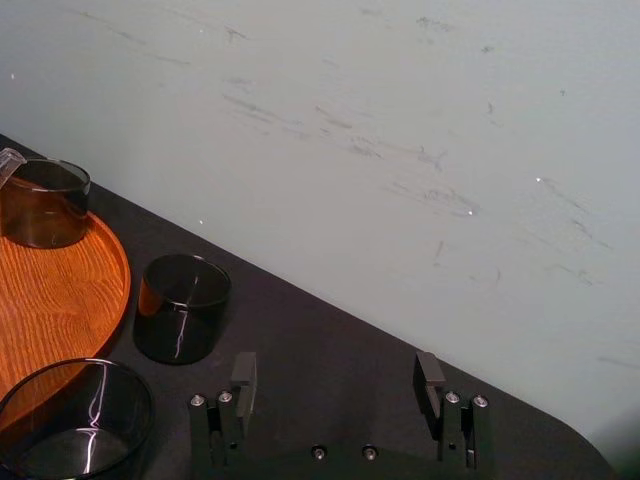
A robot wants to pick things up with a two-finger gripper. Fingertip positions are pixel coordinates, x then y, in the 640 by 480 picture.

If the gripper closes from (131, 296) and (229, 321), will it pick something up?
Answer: Yes

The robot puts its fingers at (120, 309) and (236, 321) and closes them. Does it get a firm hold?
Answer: Yes

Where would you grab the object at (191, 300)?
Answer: [[123, 296], [235, 318]]

